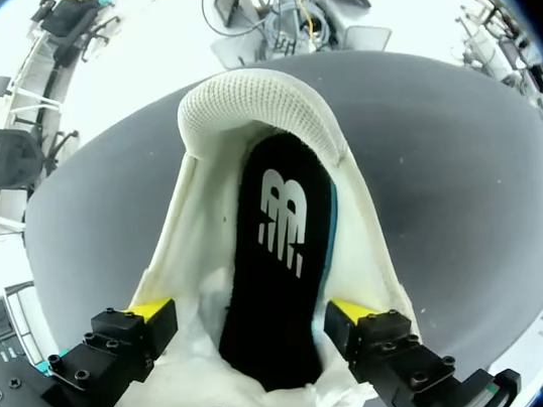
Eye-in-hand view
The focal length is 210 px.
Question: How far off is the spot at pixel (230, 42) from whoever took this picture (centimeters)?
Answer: It's about 65.6 cm away.

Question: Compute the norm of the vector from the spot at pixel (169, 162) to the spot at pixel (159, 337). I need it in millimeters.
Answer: Estimated: 156 mm.

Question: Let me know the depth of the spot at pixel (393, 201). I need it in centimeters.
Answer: 15.1 cm or so.

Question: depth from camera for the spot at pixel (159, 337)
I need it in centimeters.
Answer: 7.5 cm.

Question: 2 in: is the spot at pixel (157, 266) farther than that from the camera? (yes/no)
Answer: yes

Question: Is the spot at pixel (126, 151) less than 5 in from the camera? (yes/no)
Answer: no

